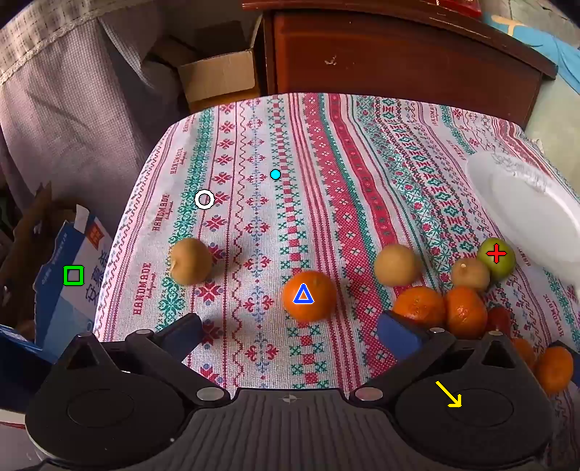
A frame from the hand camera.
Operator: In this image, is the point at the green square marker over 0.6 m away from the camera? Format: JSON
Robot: {"estimate": false}
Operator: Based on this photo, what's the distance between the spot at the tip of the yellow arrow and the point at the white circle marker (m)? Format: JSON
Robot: {"estimate_m": 0.220}
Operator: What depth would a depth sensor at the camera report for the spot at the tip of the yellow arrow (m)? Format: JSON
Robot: {"estimate_m": 0.049}
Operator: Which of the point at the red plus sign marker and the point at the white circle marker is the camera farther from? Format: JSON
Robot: {"estimate": "point at the white circle marker"}
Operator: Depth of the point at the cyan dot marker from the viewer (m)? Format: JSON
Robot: {"estimate_m": 0.237}
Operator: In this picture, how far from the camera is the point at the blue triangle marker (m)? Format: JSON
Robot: {"estimate_m": 0.142}
